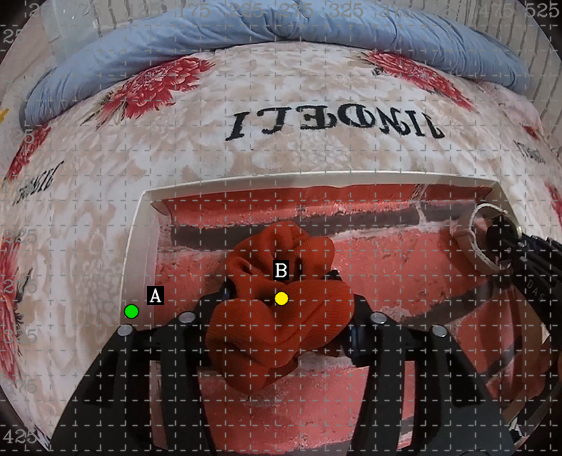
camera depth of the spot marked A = 9.4 centimeters
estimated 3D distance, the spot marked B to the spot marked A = 8.8 centimeters
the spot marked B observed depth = 7.9 centimeters
